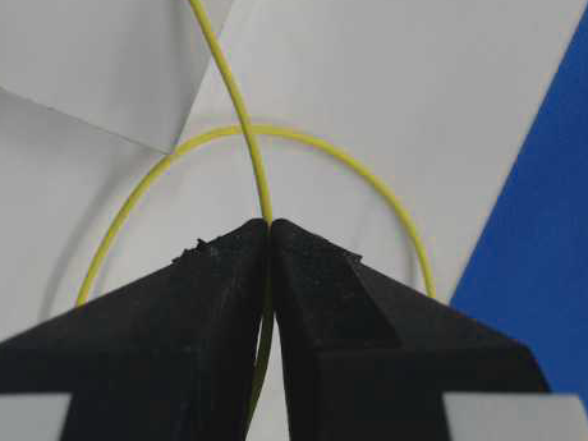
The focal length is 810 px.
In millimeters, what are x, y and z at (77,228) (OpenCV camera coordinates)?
(-56, 2, 207)

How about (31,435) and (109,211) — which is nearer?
(31,435)

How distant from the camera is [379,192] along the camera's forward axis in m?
0.221

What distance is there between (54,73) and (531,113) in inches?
4.88

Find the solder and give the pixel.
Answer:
(230, 87)

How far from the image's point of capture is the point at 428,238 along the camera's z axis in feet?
0.742

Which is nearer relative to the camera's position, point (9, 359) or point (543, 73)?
point (9, 359)

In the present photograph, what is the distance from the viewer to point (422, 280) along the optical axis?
231mm

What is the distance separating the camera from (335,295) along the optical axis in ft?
0.344

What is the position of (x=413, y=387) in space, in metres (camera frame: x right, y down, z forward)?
(0.011, 0.015, 0.074)

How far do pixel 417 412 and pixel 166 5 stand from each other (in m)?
0.134

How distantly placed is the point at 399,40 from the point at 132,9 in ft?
0.228

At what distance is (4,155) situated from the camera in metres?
0.200

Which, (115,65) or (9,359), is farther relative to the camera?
(115,65)

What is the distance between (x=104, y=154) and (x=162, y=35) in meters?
0.037

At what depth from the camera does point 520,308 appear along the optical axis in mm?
246

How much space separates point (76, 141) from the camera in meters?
0.202

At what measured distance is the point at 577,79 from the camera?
0.753 feet
